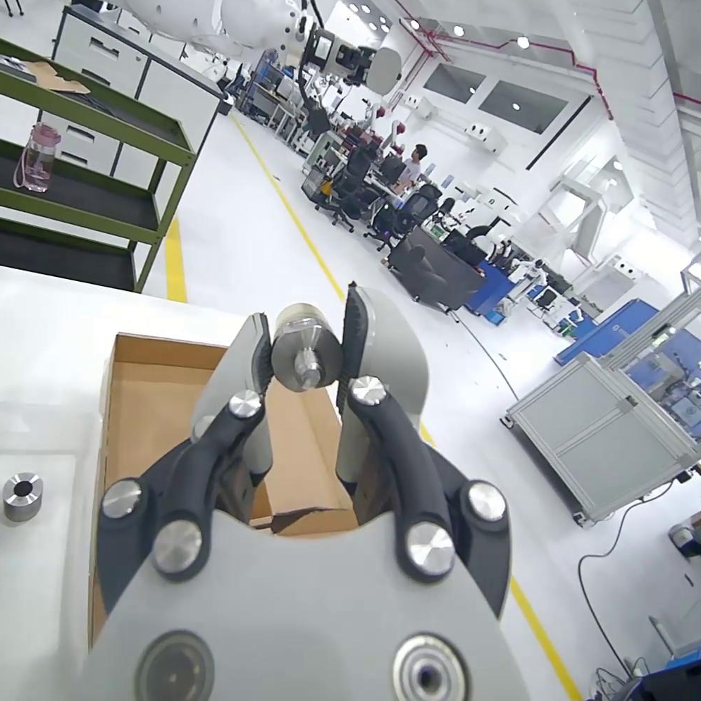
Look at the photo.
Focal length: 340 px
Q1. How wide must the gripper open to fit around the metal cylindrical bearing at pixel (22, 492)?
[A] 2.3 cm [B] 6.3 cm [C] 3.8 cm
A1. [C]

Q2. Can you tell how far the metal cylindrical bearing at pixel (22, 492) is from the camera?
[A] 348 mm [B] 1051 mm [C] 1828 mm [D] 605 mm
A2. [A]

